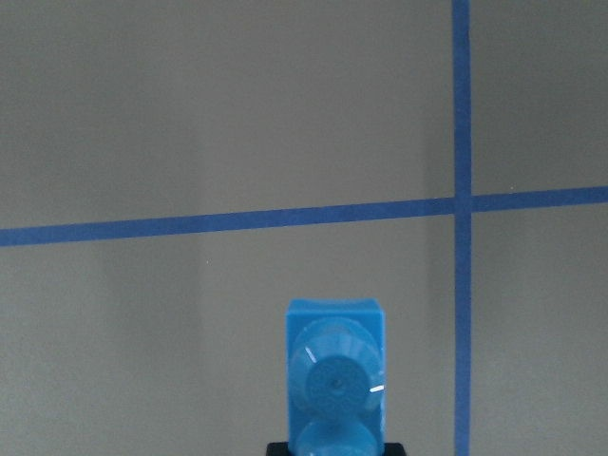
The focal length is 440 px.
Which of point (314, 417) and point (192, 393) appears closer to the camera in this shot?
point (314, 417)

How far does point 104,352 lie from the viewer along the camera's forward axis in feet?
0.864

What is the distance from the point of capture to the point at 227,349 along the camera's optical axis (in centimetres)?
26.7

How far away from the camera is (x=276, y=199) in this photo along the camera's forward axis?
0.255 meters

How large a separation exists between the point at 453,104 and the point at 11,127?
246mm

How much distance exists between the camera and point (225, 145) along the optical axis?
0.249 m

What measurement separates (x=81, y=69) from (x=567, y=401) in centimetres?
35.7

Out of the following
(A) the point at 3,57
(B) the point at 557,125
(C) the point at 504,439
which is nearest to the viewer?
(A) the point at 3,57

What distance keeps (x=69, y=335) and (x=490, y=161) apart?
268mm

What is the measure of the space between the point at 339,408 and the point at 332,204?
0.147 m

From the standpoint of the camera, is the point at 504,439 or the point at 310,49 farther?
the point at 504,439

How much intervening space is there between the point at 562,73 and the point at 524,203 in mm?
77

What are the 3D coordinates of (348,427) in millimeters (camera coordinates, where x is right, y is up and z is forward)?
(13, -58, 130)

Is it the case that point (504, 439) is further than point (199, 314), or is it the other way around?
point (504, 439)

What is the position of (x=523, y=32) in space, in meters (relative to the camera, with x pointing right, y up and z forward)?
(0.123, 0.111, 0.248)

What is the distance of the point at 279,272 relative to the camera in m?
0.262

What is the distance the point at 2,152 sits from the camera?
242 mm

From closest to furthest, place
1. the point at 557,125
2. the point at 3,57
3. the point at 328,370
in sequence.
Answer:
the point at 328,370 → the point at 3,57 → the point at 557,125

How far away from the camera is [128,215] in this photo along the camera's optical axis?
252mm

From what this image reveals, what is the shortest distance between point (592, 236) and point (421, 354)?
0.127 m

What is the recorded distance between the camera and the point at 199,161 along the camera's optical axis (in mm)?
250

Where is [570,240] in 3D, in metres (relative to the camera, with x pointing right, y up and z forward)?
(0.162, -0.006, 0.269)

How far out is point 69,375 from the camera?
0.866 feet
